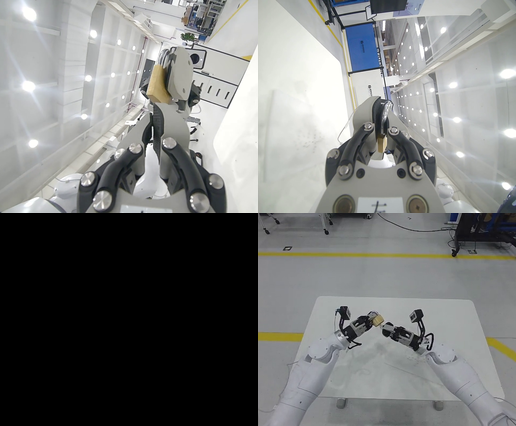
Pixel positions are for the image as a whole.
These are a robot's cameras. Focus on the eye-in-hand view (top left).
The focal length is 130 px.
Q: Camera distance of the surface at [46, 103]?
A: approximately 4.33m
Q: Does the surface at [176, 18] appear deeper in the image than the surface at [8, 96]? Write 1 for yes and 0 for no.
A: 1
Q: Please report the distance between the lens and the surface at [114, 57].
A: approximately 6.28m
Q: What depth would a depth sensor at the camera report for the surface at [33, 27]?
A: approximately 3.23m
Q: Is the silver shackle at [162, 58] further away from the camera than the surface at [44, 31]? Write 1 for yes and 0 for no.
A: 0
